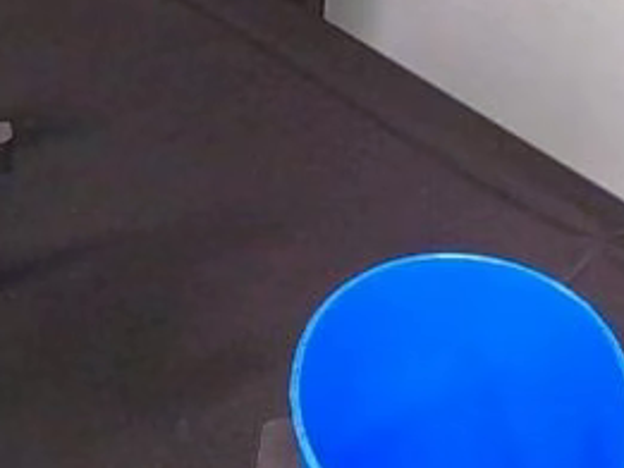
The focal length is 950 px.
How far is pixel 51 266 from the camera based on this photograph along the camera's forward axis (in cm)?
40.8

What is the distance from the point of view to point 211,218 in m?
0.437

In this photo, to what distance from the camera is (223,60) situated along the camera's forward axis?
545mm

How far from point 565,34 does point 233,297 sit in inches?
19.39

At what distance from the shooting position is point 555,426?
0.176 m

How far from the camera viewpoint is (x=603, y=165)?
2.623 ft

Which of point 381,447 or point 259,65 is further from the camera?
point 259,65

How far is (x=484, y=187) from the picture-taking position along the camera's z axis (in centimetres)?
46.4

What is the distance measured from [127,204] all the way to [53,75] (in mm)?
124

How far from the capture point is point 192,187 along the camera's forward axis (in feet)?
1.486

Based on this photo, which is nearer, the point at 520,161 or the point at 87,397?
the point at 87,397

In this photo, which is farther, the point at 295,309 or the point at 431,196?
the point at 431,196

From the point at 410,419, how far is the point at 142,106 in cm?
34.9

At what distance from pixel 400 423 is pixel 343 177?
0.283 m

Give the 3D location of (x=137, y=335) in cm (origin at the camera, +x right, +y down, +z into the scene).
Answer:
(-6.7, 3.9, 38.0)

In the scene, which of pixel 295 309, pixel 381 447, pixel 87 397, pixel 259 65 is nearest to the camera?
pixel 381 447

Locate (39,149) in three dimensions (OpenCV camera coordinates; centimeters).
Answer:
(-13.2, -4.2, 47.0)

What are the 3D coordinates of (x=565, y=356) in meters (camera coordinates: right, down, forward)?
(0.046, 0.022, 0.169)

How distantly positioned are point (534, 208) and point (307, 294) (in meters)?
0.127

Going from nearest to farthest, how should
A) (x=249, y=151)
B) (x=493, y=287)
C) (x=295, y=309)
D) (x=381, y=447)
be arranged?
(x=493, y=287) → (x=381, y=447) → (x=295, y=309) → (x=249, y=151)

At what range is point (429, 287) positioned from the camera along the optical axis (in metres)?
0.175

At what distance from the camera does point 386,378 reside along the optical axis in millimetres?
184
